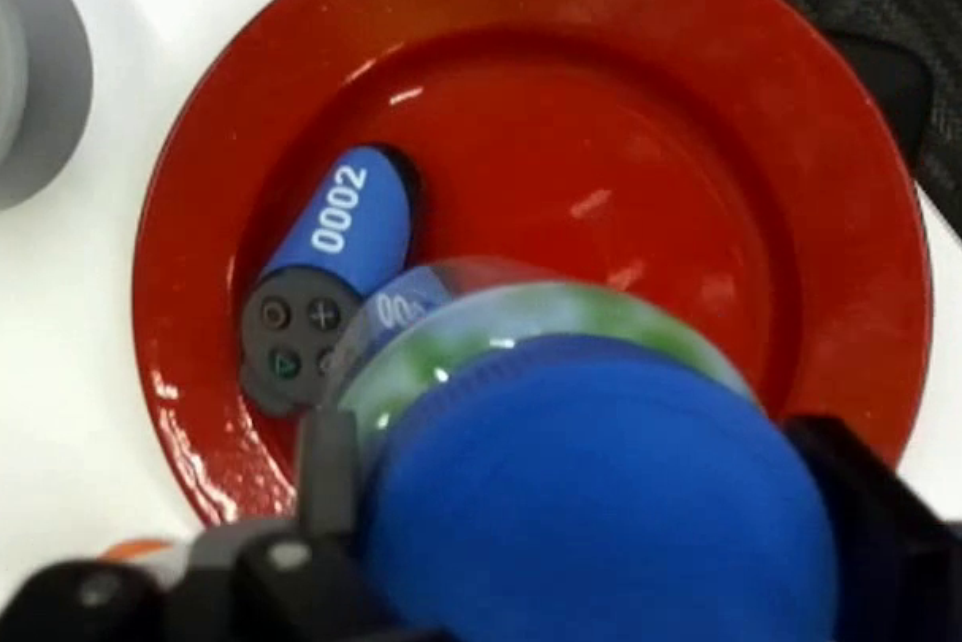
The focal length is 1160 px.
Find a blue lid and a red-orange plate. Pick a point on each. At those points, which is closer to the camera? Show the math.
Blue lid: pixel (591, 503), depth ≈ 14.2 cm
Red-orange plate: pixel (634, 122), depth ≈ 37.6 cm
Comparison: 14.2 < 37.6
Closer: blue lid
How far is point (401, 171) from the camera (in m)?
0.380
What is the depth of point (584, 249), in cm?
38.6
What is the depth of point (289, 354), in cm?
37.6
